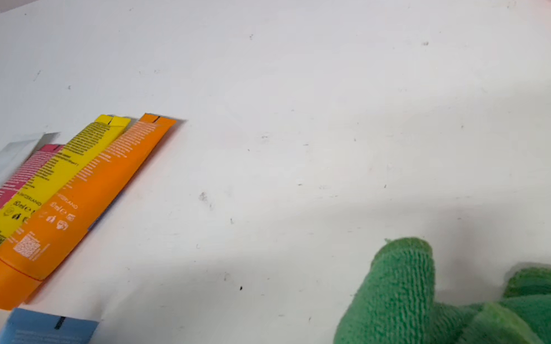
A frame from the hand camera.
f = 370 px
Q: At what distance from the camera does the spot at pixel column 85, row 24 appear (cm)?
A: 47.5 cm.
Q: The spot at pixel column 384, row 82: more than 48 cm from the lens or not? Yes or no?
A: No.
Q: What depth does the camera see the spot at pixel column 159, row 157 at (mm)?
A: 276 mm.
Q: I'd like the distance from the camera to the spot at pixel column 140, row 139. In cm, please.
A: 27.8 cm.
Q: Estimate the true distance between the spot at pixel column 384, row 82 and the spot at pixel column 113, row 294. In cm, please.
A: 18.7 cm.
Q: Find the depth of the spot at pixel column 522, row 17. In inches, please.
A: 7.0 in.
